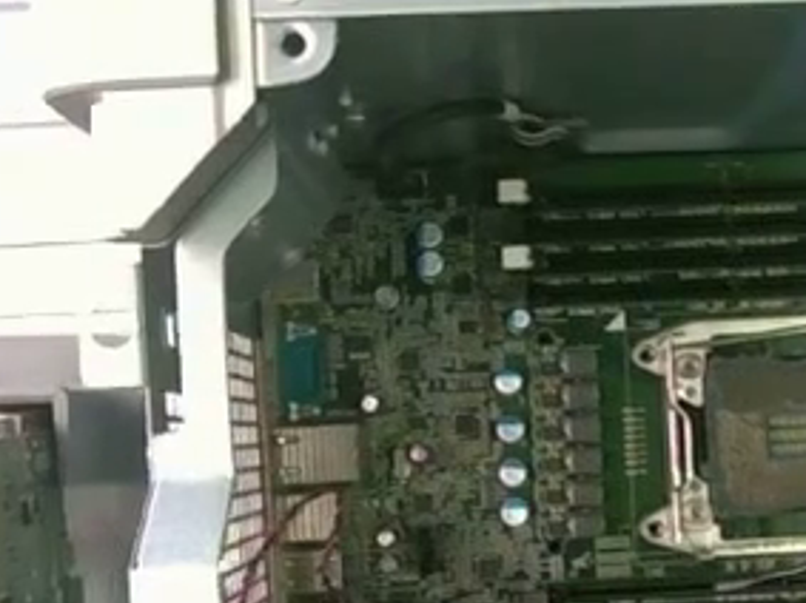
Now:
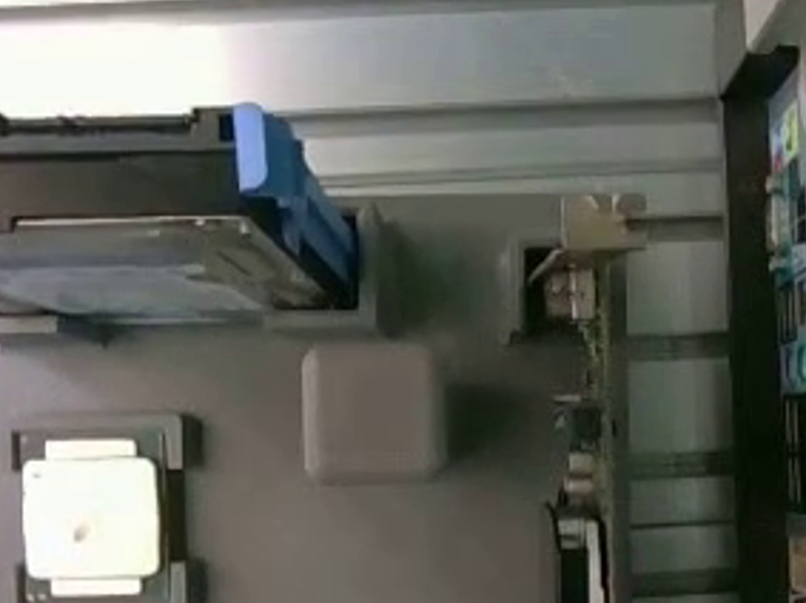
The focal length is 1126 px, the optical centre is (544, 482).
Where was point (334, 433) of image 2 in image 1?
out of view
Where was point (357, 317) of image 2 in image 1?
out of view
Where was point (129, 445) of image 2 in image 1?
out of view
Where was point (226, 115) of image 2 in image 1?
out of view
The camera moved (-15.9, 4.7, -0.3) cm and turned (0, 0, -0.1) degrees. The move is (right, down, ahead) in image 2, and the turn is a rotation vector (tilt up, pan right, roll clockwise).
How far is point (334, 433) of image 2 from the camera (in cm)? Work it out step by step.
Match in image 1: out of view, so can't triangulate
Depth by eye ≈ 23.0 cm
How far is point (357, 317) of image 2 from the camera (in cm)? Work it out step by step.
Match in image 1: out of view, so can't triangulate
Depth by eye ≈ 33.0 cm
